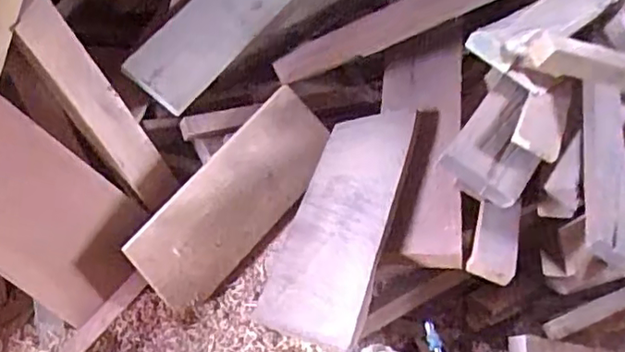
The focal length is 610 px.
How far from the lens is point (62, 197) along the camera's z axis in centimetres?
126.8

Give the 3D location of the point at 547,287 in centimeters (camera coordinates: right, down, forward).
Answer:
(50.5, 25.0, 145.4)

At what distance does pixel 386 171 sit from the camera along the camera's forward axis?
1.287 m

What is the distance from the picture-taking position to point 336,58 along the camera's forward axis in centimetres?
146.2

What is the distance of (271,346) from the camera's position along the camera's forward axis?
1.207 m

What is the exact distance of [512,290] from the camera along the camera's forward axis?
144.9cm

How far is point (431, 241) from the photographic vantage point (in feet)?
4.266

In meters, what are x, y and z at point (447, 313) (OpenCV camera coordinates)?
(0.296, 0.315, 1.454)

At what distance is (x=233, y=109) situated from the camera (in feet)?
4.667

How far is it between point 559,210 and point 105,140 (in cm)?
93.6

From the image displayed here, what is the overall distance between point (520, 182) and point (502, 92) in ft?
0.909

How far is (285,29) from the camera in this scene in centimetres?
151.9

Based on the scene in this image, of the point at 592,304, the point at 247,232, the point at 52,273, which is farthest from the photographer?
the point at 592,304

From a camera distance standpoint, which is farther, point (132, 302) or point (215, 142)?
point (215, 142)

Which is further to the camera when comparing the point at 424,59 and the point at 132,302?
the point at 424,59

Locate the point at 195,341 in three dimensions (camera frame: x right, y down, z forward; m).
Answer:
(-0.241, 0.341, 1.225)

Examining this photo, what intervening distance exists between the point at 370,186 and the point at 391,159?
6.9 centimetres

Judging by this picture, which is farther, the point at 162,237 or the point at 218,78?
the point at 218,78

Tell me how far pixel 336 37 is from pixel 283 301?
0.650m

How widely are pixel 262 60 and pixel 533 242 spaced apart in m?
0.733

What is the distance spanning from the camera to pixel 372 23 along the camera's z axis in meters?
1.497

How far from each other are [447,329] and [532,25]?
0.699 metres

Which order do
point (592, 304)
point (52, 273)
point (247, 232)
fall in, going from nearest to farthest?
1. point (52, 273)
2. point (247, 232)
3. point (592, 304)
